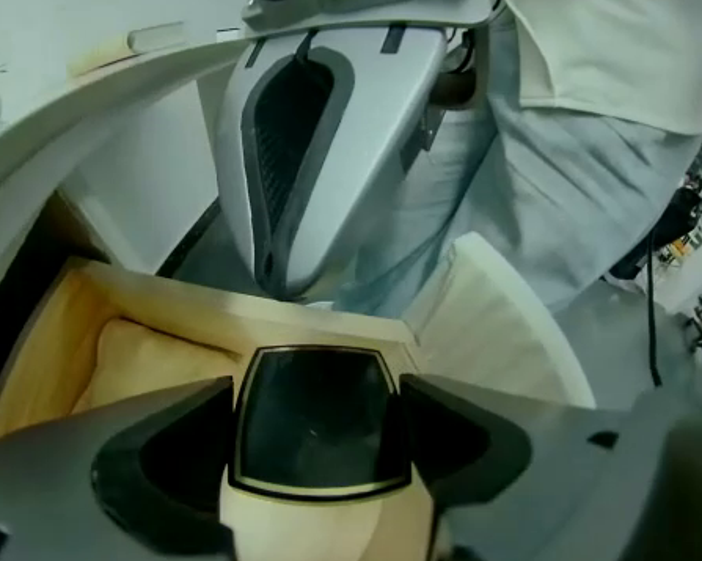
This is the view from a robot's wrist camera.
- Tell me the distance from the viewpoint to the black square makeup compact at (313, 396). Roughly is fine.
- 10 cm.
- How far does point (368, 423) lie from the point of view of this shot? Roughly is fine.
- 9 cm.
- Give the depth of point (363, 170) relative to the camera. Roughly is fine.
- 6 cm.
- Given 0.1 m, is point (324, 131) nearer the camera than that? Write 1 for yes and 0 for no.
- 1
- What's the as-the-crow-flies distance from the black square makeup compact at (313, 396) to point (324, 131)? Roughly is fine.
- 10 cm.
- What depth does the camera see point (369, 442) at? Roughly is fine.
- 9 cm.
